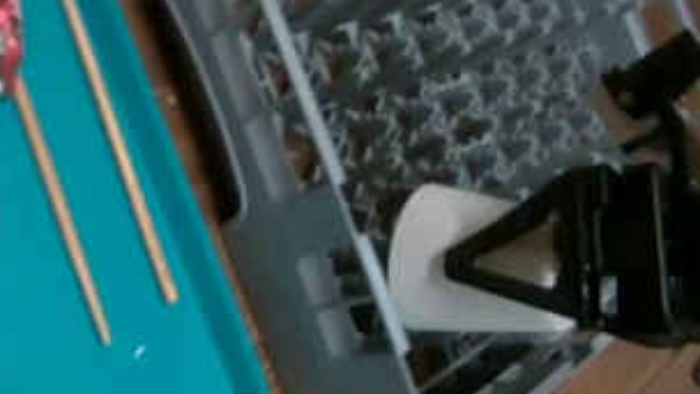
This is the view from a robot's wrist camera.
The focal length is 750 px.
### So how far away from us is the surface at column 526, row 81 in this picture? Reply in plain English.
Measured from the camera, the surface at column 526, row 81 is 26 in away.

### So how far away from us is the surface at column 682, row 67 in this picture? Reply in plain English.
Measured from the camera, the surface at column 682, row 67 is 15 in away.

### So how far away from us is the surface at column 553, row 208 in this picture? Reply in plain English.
Measured from the camera, the surface at column 553, row 208 is 14 in away.

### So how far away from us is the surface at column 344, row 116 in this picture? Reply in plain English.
Measured from the camera, the surface at column 344, row 116 is 21 in away.

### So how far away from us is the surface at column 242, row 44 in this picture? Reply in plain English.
Measured from the camera, the surface at column 242, row 44 is 17 in away.

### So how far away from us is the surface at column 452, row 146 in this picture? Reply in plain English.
Measured from the camera, the surface at column 452, row 146 is 23 in away.

